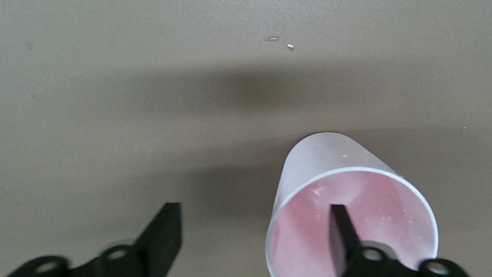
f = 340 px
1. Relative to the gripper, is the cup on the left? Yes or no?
No
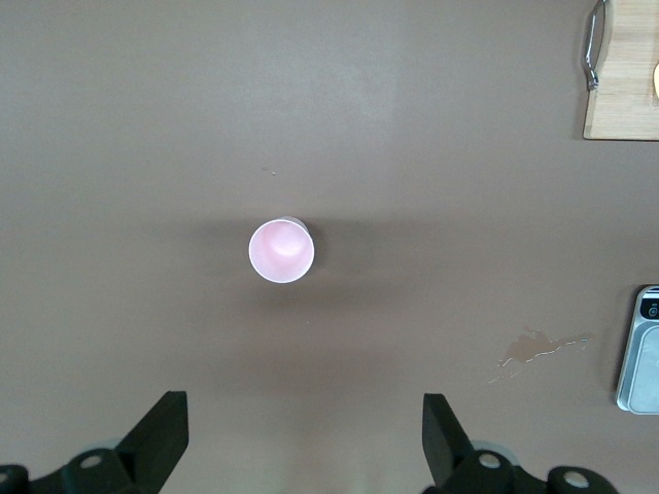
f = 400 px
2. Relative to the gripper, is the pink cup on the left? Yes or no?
Yes
